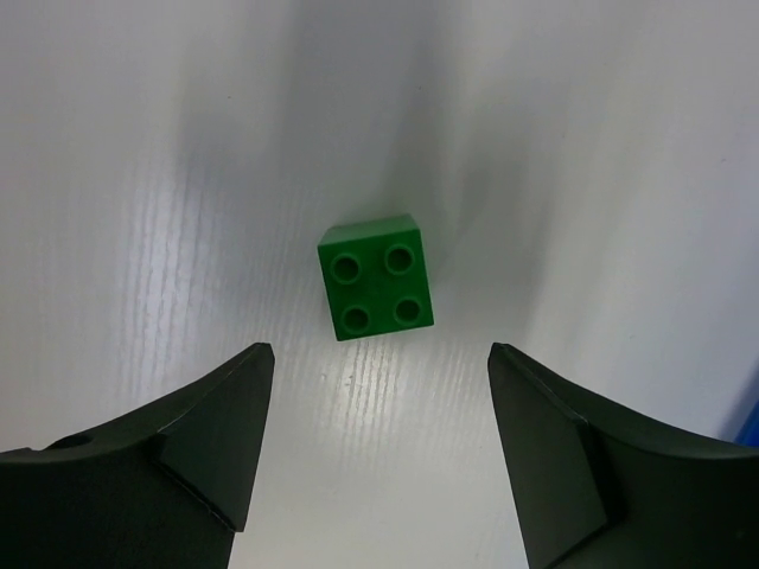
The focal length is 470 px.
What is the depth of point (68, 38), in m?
0.155
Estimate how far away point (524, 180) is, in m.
0.172
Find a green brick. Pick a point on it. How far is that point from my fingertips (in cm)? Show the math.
Where the fingertips would meet: at (379, 358), depth ≈ 14.9 cm
Green brick: at (372, 260), depth ≈ 14.0 cm
Ahead = object depth - fingertip depth = 14.0 - 14.9 = -0.9 cm
Right of the fingertips ≈ -0.2 cm
Down from the fingertips ≈ -3.1 cm
Total distance = √(ahead² + right² + down²) = √((-0.9)² + (-0.2)² + (-3.1)²) = 3.2 cm
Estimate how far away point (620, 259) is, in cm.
18.1
